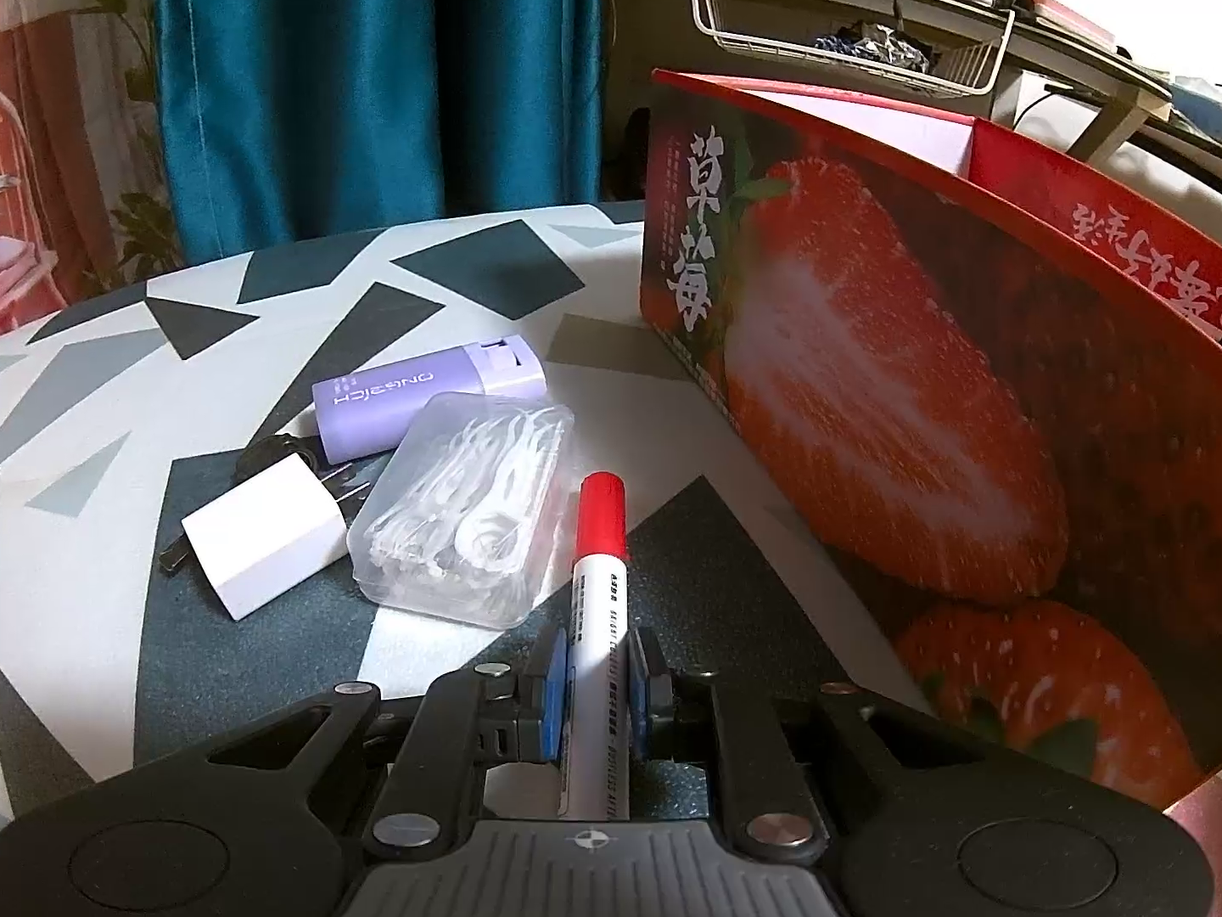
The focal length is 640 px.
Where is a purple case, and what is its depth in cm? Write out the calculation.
Pixel: (417, 396)
Edges: (318, 426), (540, 362)
Size in pixels = sqrt((540 - 318)**2 + (426 - 362)**2) = 231 px
Real size ~ 8.9 cm
Depth = focal length * real size / size in pixels = 640 * 8.9 / 231 = 24.7 cm
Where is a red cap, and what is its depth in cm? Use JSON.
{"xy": [602, 517], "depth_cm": 18.2}
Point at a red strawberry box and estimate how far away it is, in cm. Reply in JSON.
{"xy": [903, 396], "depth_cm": 15.1}
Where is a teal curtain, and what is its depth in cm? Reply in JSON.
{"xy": [368, 73], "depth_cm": 36.1}
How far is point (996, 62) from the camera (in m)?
0.443
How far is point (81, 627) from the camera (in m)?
0.164
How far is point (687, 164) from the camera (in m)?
0.232
